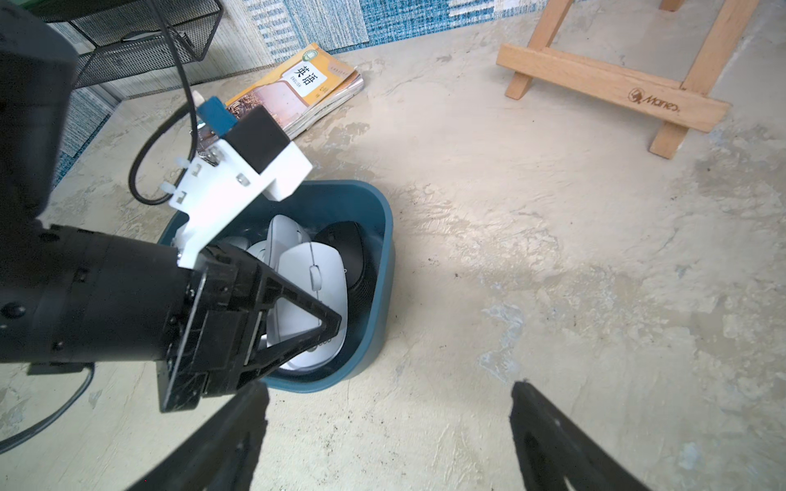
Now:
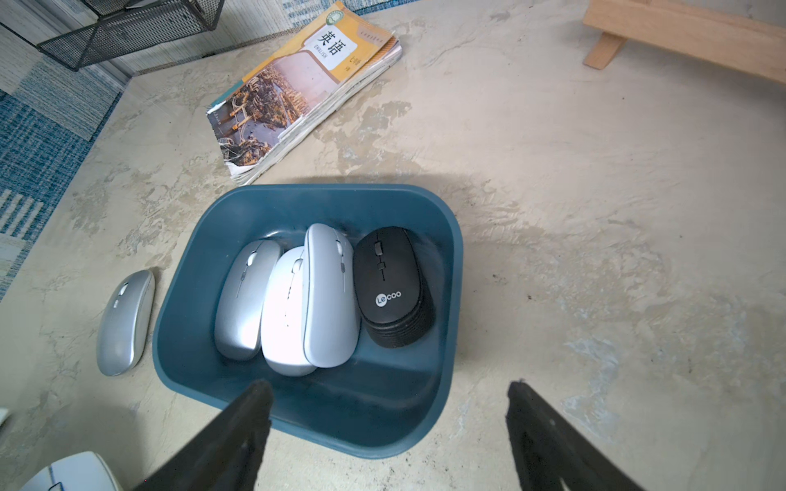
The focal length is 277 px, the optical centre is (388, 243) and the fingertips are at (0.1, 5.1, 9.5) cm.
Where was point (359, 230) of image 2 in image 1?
[319, 226]
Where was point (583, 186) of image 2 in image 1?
[501, 187]
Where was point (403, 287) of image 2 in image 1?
[349, 266]
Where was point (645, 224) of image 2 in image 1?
[546, 215]
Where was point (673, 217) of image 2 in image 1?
[566, 208]
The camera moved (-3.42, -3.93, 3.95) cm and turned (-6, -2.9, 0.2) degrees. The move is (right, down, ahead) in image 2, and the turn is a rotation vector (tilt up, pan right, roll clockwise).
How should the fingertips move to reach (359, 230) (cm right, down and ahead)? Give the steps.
Match in image 1: (319, 226)
Lens distortion: small
Corrected for the turn = (319, 226) rotated by (6, 2.9, -0.2) degrees = (333, 197)
Disparity in y = 197 - 230 = -33 px
Pixels from centre = 197 - 243 = -46 px
Depth = (focal length * move down - pixels from centre * move ahead) / disparity = (277 * (-3.93) - (-46) * 3.95) / (-33) = (-1088.61 - (-181.7)) / (-33) = -906.91 / (-33) = 27.5 cm
Right of the camera = (x - centre x) * depth / focal length = (359 - 388) * 27.5 / 277 = -2.9 cm
Down from the camera = (y - centre y) * depth / focal length = (230 - 243) * 27.5 / 277 = -1.3 cm
From the fingertips = (right, down, depth) - fingertips = (-2.9, -1.3, 27.5) - (0.1, 5.1, 9.5) = (-3.0, -6.4, 18.0) cm
Between the fingers? no
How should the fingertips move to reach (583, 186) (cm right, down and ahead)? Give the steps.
Match in image 1: (501, 187)
Lens distortion: small
Corrected for the turn = (501, 187) rotated by (6, 2.9, -0.2) degrees = (521, 154)
Disparity in x = 521 - 583 = -62 px
Pixels from centre = 521 - 388 = 133 px
Depth = (focal length * move right - pixels from centre * move ahead) / disparity = (277 * (-3.42) - 133 * 3.95) / (-62) = (-947.34 - 525.35) / (-62) = -1472.69 / (-62) = 23.8 cm
Right of the camera: about 16.8 cm
Down from the camera: about -4.5 cm
From the fingertips = (right, down, depth) - fingertips = (16.8, -4.5, 23.8) - (0.1, 5.1, 9.5) = (16.7, -9.6, 14.3) cm
Between the fingers? no
